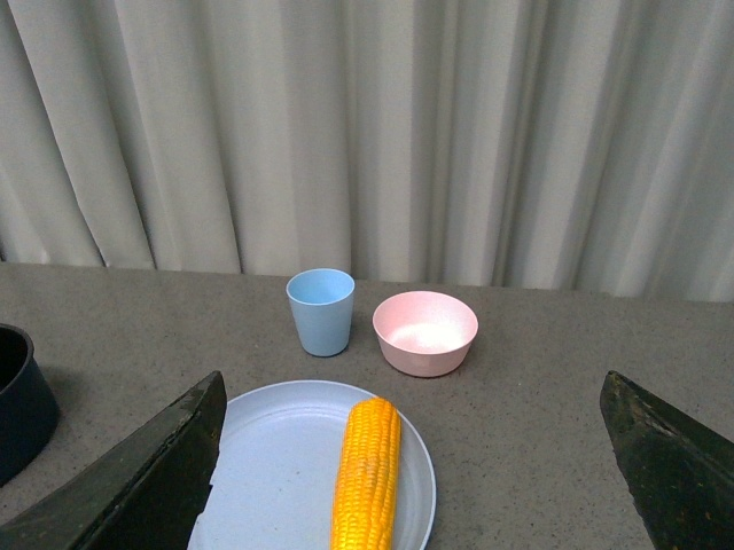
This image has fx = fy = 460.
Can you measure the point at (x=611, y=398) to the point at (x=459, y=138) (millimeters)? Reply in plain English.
Straight line: 560 mm.

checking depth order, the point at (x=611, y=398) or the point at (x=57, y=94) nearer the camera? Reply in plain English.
The point at (x=611, y=398), it seems.

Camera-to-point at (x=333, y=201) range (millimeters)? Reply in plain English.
That's 642 mm.

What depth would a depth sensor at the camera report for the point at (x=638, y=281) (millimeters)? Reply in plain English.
649 mm.

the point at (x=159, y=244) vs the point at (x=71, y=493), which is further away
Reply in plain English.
I'd go with the point at (x=159, y=244).

